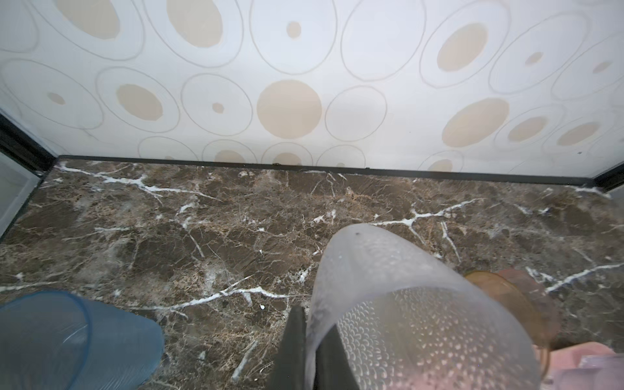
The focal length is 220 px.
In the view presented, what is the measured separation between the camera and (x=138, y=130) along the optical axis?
366 millimetres

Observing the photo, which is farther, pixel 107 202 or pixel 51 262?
pixel 107 202

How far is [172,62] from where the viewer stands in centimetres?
28.6

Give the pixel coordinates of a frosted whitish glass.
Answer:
(405, 304)

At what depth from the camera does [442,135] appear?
1.357ft

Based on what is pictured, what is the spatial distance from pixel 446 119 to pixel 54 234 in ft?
2.09

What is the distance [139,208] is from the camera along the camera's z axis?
0.34 meters

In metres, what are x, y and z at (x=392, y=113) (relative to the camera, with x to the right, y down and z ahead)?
(0.141, -0.129, 0.372)

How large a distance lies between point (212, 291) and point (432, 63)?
425mm

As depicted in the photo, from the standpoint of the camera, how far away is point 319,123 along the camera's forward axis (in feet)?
1.24

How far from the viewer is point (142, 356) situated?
220 millimetres

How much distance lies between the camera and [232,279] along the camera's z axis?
310mm

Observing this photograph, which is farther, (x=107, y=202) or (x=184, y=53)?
(x=107, y=202)

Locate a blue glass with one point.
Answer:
[67,341]

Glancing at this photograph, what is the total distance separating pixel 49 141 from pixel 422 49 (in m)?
0.61

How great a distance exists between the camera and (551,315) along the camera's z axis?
0.33 m

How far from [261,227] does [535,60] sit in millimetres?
458

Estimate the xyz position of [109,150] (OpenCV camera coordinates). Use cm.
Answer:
(-36.4, -7.5, 39.7)

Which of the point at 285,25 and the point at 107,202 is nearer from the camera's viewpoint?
the point at 285,25
